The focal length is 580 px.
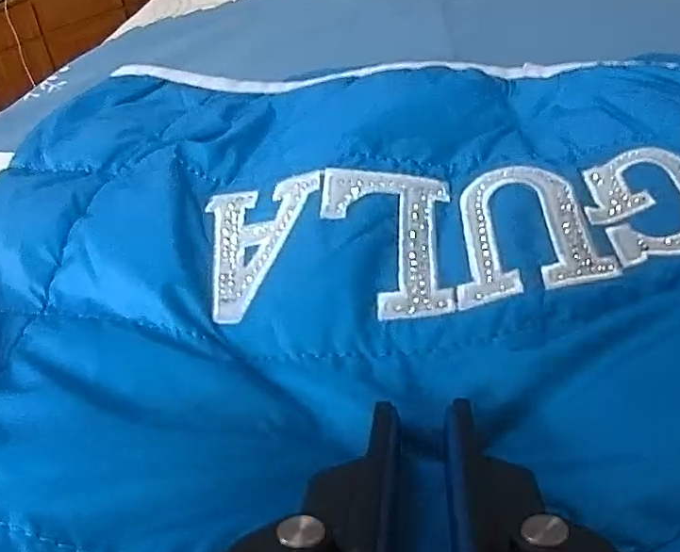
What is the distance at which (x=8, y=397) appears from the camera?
5.45 inches

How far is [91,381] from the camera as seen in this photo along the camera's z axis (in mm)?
138

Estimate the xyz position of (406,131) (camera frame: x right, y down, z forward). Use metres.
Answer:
(0.021, -0.047, 0.183)

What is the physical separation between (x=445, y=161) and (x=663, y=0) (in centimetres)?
41.2

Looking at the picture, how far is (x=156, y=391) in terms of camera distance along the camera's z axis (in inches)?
5.22

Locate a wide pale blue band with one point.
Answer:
[465,23]

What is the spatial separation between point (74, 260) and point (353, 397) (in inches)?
3.78

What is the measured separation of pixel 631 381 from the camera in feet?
0.372

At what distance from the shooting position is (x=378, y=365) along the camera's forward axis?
0.129 metres

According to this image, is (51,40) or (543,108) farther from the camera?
(51,40)

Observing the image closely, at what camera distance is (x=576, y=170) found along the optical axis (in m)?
0.161

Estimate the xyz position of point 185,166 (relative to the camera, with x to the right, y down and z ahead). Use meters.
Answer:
(-0.050, -0.035, 0.177)

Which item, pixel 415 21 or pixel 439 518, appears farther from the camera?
pixel 415 21

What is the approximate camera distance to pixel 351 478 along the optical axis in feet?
0.303

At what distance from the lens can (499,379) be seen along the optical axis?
12.1 centimetres

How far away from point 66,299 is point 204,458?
0.072 meters

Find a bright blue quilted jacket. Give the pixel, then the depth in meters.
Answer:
(116,381), 0.137 meters

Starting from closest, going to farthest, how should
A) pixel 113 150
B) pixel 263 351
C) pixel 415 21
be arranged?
pixel 263 351 < pixel 113 150 < pixel 415 21

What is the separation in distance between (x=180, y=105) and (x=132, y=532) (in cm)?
14.9
